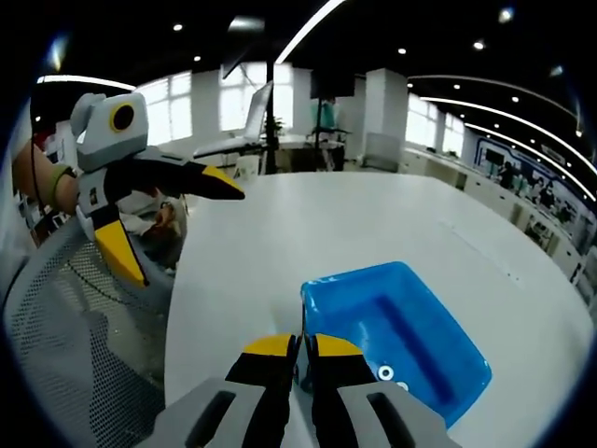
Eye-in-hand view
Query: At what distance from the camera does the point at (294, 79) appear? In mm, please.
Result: approx. 3206 mm
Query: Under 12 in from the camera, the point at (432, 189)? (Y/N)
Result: N
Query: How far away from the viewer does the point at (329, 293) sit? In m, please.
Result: approx. 0.184 m
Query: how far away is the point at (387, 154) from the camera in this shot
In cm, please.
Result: approx. 213.4 cm
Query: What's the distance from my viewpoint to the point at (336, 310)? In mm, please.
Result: approx. 195 mm
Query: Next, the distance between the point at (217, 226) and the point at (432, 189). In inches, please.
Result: approx. 32.5 in
